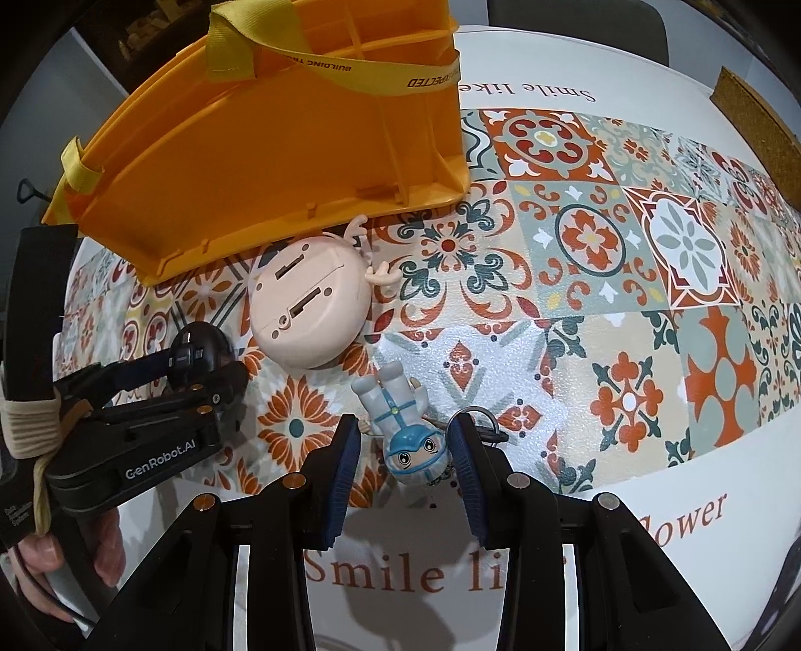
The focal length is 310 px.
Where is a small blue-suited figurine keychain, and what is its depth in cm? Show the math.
Pixel: (396, 401)
Opposite edges: (380, 368), (430, 483)
Apparent size = sqrt((430 - 380)**2 + (483 - 368)**2) = 125 px
Actual size ~ 5.0 cm
Depth = focal length * actual size / apparent size = 310 * 5.0 / 125 = 12.4 cm
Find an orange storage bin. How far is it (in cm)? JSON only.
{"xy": [307, 116], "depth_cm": 10.5}
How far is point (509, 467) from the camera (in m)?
0.084
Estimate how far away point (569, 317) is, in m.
0.150
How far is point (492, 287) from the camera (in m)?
0.161
